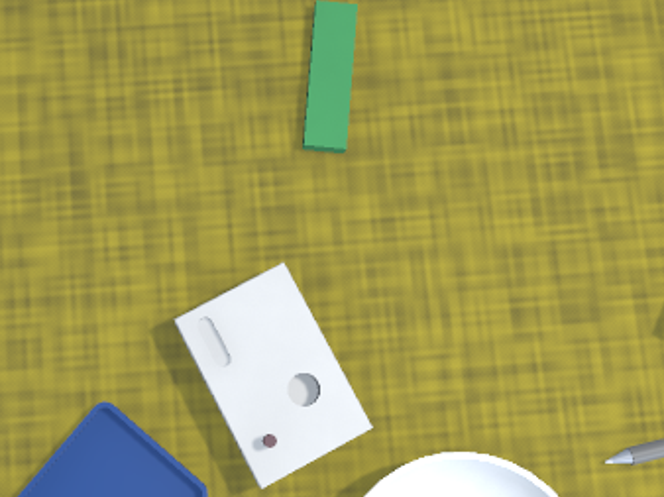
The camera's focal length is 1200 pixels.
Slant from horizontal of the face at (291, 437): 0 degrees
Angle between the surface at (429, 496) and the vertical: 52 degrees
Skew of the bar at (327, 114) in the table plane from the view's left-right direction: 85 degrees
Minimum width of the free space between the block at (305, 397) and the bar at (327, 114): 0.06 m
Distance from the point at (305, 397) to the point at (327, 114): 0.15 m
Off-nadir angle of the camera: 10 degrees
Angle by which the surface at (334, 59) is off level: 0 degrees
